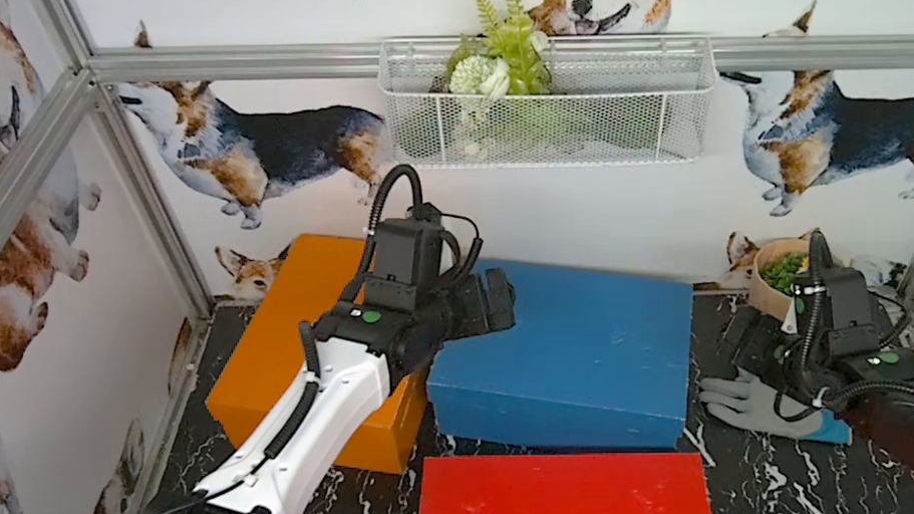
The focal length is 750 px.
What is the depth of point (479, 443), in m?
1.061
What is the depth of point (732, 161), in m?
1.101
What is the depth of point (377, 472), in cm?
102.1
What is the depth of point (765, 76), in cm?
100.7
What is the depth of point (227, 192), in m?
1.119
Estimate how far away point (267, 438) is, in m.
0.536
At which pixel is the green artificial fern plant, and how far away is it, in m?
(507, 58), 0.840 m
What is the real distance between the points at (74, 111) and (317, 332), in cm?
55.1
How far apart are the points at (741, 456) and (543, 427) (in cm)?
28.4
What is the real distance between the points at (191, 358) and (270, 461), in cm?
80.5
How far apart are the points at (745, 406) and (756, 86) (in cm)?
43.6
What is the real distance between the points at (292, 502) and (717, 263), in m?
0.912
